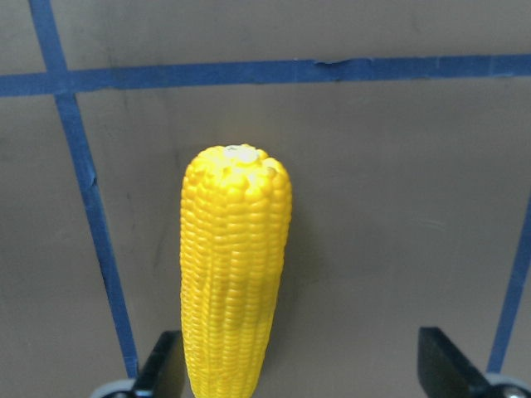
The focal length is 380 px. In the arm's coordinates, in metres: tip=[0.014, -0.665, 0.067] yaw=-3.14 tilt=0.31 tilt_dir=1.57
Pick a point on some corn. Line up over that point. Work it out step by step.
Corn: pixel (236, 188)
Going straight down, the gripper lands at: (289, 255)
Error right in the picture ~ -0.025 m
Error up in the picture ~ 0.059 m
Picture right, in the arm's axes = (cos(yaw), sin(yaw)) = (cos(-3.14), sin(-3.14)) = (-1.000, -0.002)
Picture up, in the arm's axes = (-sin(yaw), cos(yaw)) = (0.002, -1.000)
Move = error right * picture right + error up * picture up = -0.025 * (-1.000, -0.002) + 0.059 * (0.002, -1.000) = (0.025, -0.059) m
Goal = tip + move = (0.014, -0.665) + (0.025, -0.059) = (0.039, -0.724) m
Length of the move = sqrt(0.025**2 + (-0.059)**2) = 0.064 m
Lined up already (within 0.02 m)? 0.064 >= 0.02, so no
